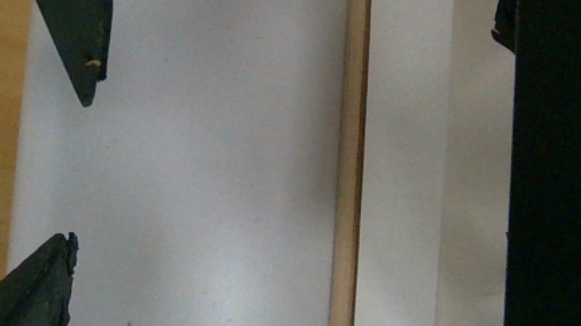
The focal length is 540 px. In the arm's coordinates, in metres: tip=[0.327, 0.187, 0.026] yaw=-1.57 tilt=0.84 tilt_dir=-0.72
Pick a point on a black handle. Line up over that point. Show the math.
Black handle: at (574, 191)
Spot straight below the gripper: (41, 188)
Gap right in the picture ~ 0.021 m
Gap up in the picture ~ 0.011 m
Picture right, in the arm's axes = (cos(yaw), sin(yaw)) = (cos(-1.57), sin(-1.57)) = (0.001, -1.000)
Picture up, in the arm's axes = (-sin(yaw), cos(yaw)) = (1.000, 0.001)
Move = gap right * picture right + gap up * picture up = 0.021 * (0.001, -1.000) + 0.011 * (1.000, 0.001) = (0.011, -0.021) m
Target = tip + move = (0.327, 0.187) + (0.011, -0.021) = (0.338, 0.166) m
Distance to move = sqrt(0.011**2 + (-0.021)**2) = 0.024 m
Already lined up (within 0.02 m)? 0.024 >= 0.02, so no
